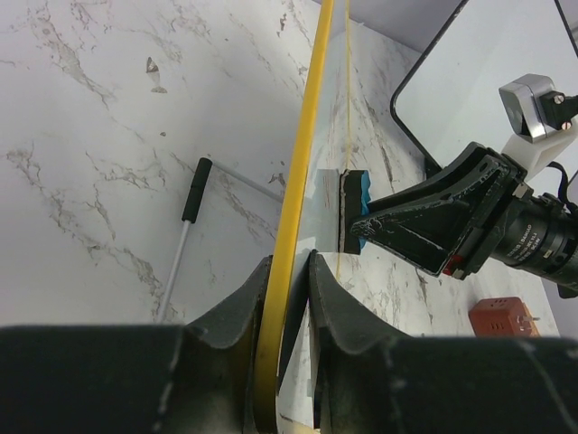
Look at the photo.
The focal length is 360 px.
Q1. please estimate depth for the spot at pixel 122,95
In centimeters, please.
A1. The camera is 25.8 centimeters from the spot at pixel 122,95.

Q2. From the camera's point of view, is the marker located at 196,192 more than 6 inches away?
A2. Yes.

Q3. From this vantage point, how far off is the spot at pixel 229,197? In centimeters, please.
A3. I'd say 29.7 centimeters.

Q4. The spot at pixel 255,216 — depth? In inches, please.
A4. 12.2 inches or so.

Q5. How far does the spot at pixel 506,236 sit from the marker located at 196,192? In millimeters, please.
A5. It's about 239 millimeters.

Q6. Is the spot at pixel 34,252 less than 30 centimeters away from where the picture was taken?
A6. Yes.

